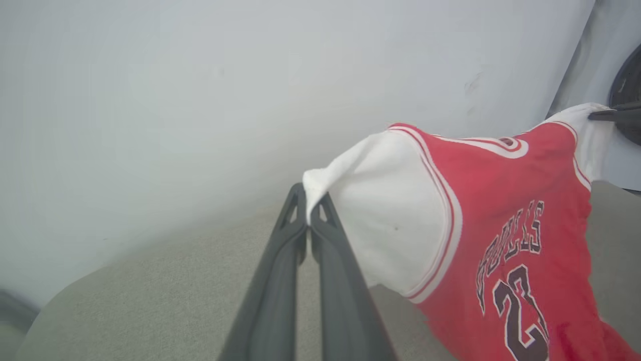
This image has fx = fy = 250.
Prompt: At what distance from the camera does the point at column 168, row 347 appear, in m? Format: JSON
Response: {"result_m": 0.296}

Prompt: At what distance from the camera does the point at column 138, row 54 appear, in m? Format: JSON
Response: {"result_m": 0.426}

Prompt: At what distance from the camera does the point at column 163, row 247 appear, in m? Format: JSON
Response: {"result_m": 0.456}

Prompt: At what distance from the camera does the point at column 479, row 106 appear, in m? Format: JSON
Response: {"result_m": 0.824}

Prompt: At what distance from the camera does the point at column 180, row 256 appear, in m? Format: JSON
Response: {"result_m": 0.427}

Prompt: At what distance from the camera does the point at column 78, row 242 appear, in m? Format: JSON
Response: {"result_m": 0.547}

